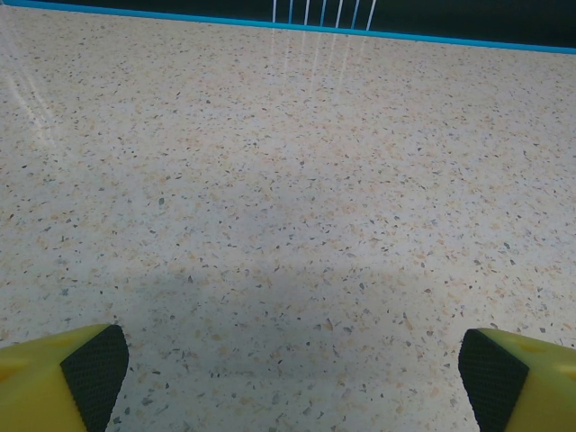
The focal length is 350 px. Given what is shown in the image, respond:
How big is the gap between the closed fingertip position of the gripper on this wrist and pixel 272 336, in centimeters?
7.7

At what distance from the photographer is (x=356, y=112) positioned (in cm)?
28.6

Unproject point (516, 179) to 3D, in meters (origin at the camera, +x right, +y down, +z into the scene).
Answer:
(0.165, -0.026, 0.250)

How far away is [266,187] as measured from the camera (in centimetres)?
22.5

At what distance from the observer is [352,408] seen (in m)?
0.15

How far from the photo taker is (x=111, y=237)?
7.58 inches

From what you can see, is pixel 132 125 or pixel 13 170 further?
pixel 132 125

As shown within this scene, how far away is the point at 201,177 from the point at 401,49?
10.53 inches

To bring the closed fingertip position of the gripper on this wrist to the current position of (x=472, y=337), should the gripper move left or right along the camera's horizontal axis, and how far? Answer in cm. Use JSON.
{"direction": "right", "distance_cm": 4.5}

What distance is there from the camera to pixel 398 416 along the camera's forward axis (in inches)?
5.86

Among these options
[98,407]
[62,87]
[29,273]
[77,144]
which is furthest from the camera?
[62,87]

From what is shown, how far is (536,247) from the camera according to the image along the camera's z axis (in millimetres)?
213

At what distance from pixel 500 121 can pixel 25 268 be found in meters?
0.35

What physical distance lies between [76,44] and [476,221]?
0.36 metres

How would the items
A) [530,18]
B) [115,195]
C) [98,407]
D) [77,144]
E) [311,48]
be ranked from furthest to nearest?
[530,18] → [311,48] → [77,144] → [115,195] → [98,407]

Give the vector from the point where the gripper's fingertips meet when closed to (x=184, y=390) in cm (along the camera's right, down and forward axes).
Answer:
(-4.6, 4.0, 5.5)

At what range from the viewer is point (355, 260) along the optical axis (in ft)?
0.64

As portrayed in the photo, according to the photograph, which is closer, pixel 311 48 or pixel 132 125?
pixel 132 125

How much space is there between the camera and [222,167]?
0.763ft

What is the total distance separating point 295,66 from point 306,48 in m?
0.04

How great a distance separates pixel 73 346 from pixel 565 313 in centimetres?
22.7

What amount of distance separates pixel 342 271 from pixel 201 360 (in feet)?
0.28

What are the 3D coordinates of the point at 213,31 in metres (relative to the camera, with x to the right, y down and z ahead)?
(-0.075, -0.187, 0.354)

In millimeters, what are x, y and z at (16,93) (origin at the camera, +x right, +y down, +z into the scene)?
(-206, -93, 264)

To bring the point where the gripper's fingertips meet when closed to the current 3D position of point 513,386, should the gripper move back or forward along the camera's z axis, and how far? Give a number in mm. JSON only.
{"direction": "back", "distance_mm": 21}

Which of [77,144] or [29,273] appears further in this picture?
[77,144]

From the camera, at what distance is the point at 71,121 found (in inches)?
9.80
